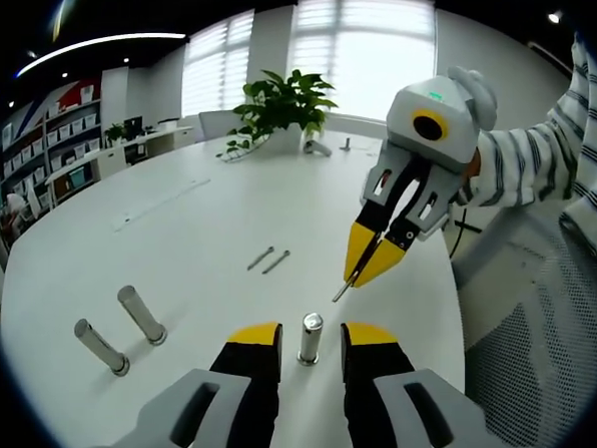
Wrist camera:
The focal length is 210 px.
(1) What's the depth to the spot at pixel <156, 333>? Roughly is fine.
Solution: I'd estimate 15 centimeters.
(2) What's the distance between the spot at pixel <263, 59> and the spot at pixel <456, 138>? Roughly is fine.
Solution: Around 306 centimeters, point to point.
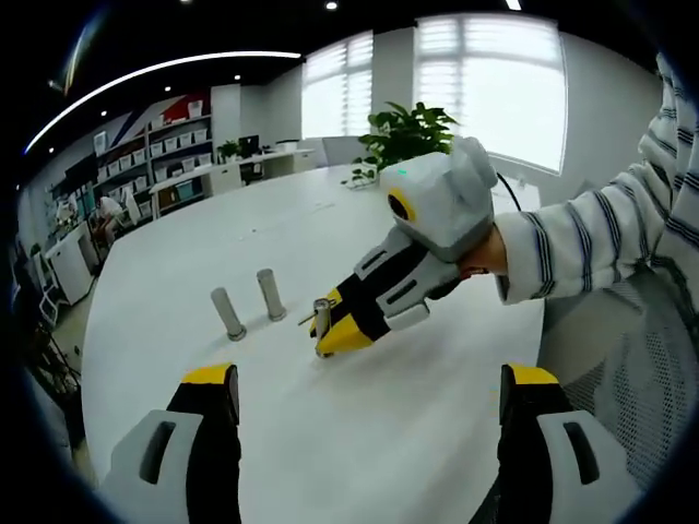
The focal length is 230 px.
(3) What's the depth to the spot at pixel <277, 201>? Roughly is fine.
Solution: I'd estimate 69 centimeters.
(4) What's the distance between the spot at pixel <511, 161> and the spot at pixel <277, 201>? Roughly is fine.
Solution: Around 221 centimeters, point to point.
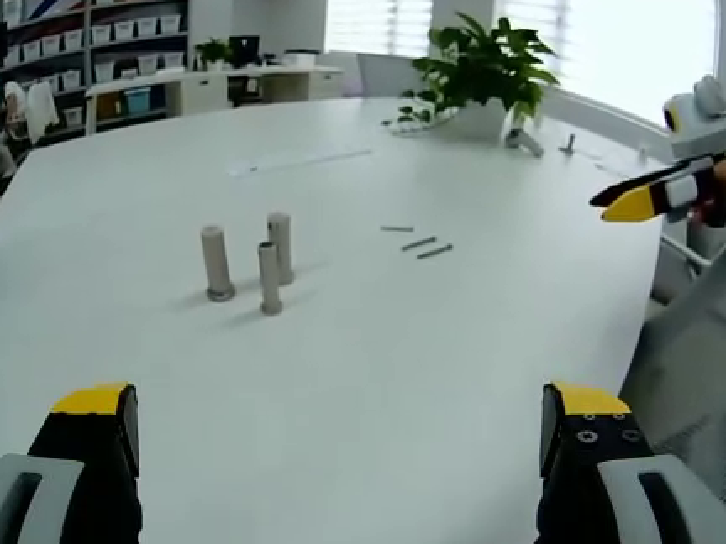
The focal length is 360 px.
(5) What's the depth to the spot at pixel <261, 259>? Roughly is fine.
Solution: I'd estimate 26 centimeters.
(6) What's the distance between the spot at pixel <368, 323> and the spot at pixel <160, 479>? Roughly is fine.
Solution: Around 20 centimeters, point to point.
